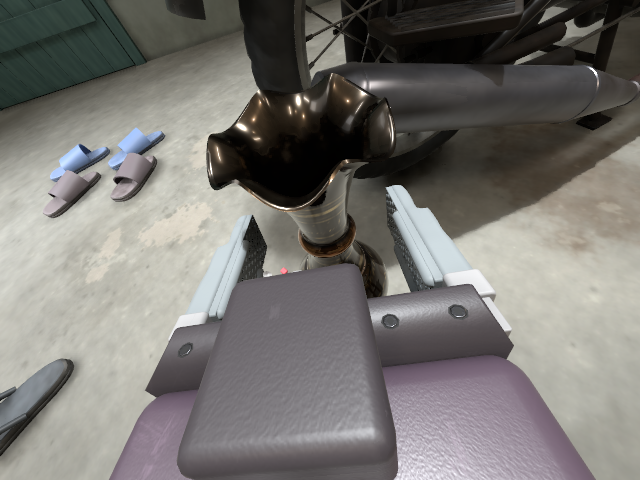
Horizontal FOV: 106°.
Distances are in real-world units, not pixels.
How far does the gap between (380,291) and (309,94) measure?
15.5 centimetres

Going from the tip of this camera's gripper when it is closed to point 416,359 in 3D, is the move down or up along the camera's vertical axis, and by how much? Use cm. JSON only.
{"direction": "down", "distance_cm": 4.2}

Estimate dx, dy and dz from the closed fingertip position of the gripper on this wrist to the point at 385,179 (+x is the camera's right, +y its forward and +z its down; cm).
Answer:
(16.2, 44.6, -13.7)

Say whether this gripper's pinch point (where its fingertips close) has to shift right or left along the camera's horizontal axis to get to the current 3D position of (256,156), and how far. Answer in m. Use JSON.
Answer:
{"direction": "left", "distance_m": 0.034}

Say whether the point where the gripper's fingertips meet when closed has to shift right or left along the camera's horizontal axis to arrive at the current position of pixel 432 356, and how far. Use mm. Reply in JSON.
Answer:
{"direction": "right", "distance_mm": 25}

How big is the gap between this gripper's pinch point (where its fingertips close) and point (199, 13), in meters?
0.24

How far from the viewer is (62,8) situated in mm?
1356

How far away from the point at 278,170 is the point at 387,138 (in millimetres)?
66

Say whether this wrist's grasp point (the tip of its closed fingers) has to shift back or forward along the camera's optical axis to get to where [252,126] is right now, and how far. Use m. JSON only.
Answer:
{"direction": "back", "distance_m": 0.030}

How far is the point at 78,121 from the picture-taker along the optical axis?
4.160 feet

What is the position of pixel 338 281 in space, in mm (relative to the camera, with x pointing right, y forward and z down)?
(4, 52, 9)

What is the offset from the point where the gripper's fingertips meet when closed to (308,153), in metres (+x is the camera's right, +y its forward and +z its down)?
(-0.008, -0.016, -0.037)

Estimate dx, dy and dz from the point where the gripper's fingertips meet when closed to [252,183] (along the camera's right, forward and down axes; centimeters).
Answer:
(-2.6, -6.8, -0.7)

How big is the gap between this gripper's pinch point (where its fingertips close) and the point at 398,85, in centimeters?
17.8

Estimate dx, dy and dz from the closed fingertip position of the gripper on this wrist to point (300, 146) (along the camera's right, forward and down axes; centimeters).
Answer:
(-1.2, -1.9, -4.0)

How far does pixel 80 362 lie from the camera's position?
0.49 m

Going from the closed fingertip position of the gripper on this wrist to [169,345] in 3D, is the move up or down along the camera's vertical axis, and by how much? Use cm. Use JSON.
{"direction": "down", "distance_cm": 4.6}

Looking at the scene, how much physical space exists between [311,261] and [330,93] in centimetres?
11.6

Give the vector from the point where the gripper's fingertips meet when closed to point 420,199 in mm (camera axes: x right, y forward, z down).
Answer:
(226, 391, -78)

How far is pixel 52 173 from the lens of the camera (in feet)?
3.11
